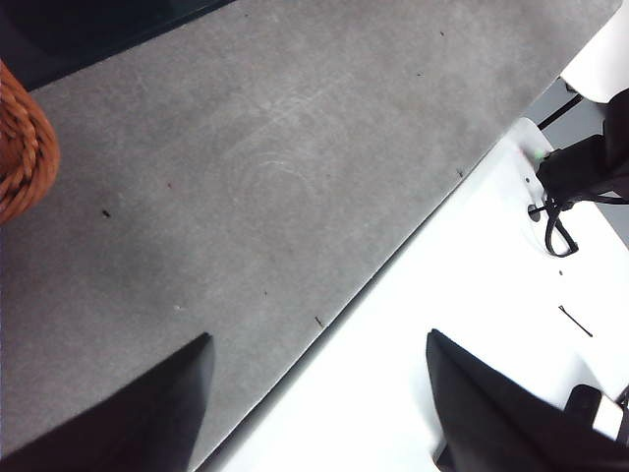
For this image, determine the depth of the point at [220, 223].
Roughly 305 mm.
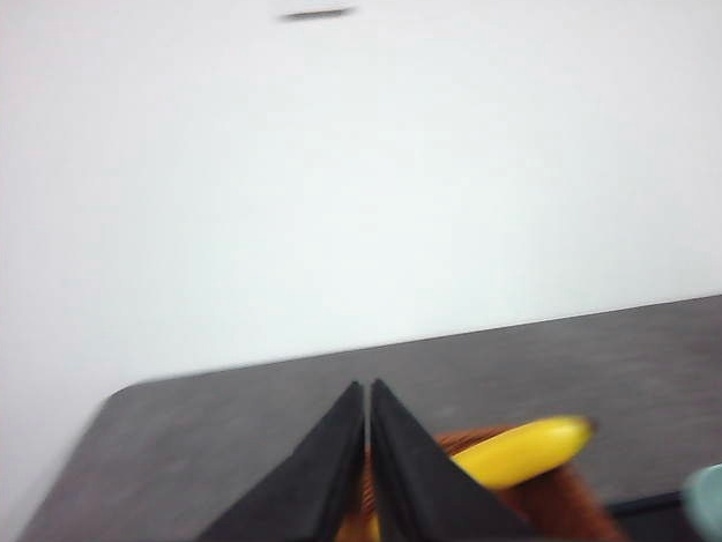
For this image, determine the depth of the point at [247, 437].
Roughly 608 mm.
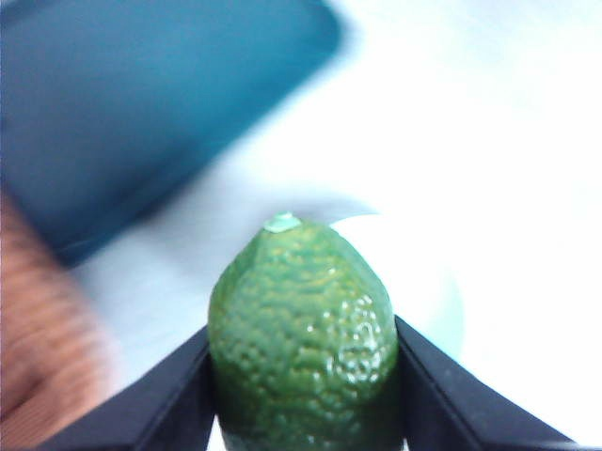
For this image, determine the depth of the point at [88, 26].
Roughly 284 mm.
